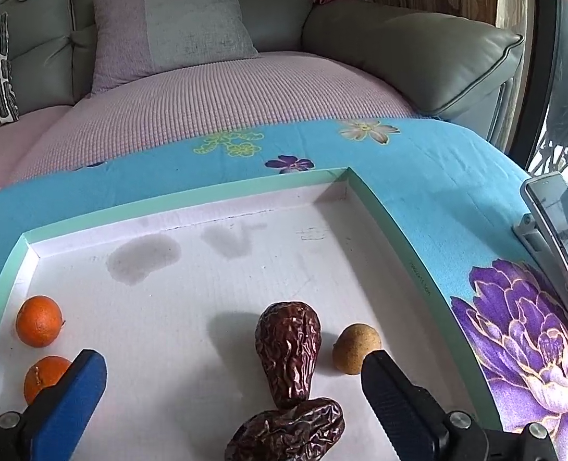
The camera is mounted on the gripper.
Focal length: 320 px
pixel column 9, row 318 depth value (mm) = 168
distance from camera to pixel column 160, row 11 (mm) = 606
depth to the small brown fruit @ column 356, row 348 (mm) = 148
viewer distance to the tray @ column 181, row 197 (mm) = 239
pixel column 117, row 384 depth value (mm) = 149
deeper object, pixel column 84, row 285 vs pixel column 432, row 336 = pixel column 84, row 285
